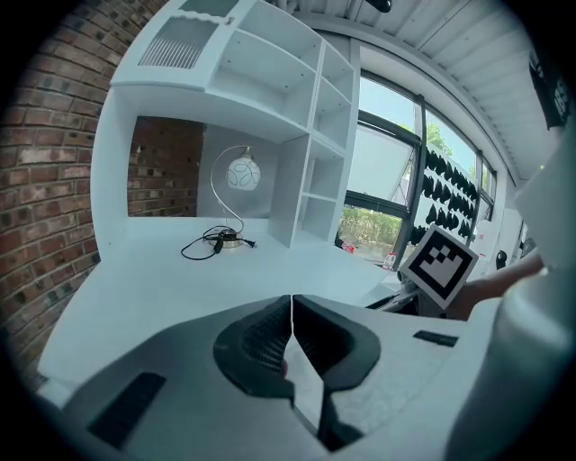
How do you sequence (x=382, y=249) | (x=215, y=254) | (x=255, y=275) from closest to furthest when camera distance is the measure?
1. (x=255, y=275)
2. (x=215, y=254)
3. (x=382, y=249)

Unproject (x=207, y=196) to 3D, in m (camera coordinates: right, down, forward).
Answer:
(-0.669, -0.268, 1.002)

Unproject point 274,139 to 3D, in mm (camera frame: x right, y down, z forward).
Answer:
(-72, -459, 615)

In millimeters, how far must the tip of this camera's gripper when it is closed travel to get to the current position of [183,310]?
259

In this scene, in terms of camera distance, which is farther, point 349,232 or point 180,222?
point 349,232

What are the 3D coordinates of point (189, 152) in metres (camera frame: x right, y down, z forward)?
(-0.716, -0.553, 0.771)

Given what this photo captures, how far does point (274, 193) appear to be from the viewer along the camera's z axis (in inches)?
28.31

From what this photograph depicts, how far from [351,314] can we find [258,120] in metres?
0.617

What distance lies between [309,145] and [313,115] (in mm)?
142

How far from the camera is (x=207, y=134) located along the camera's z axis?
87.2cm

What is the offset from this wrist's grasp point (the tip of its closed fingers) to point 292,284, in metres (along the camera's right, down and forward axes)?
(0.000, 0.102, 0.261)

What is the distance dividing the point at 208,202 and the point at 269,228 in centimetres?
64.3

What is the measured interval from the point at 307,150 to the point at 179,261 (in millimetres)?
617

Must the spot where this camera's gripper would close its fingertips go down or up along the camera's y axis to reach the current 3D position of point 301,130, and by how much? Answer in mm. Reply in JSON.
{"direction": "up", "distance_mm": 456}

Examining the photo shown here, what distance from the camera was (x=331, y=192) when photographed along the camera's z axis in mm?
749

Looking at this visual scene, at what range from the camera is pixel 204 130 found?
2.770 ft

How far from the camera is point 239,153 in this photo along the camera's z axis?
91.5 centimetres

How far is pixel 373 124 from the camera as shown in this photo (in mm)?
1067

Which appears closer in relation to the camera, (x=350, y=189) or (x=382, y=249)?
(x=350, y=189)

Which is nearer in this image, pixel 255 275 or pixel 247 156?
pixel 255 275

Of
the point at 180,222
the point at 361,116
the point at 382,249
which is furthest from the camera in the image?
the point at 382,249

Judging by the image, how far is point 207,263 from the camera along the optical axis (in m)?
0.379

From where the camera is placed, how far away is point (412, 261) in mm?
114

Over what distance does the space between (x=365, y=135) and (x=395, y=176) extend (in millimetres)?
584

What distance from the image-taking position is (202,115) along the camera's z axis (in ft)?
1.265

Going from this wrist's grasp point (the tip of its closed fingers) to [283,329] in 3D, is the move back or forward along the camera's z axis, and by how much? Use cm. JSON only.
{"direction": "back", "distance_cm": 1.9}

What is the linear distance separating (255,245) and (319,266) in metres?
0.288
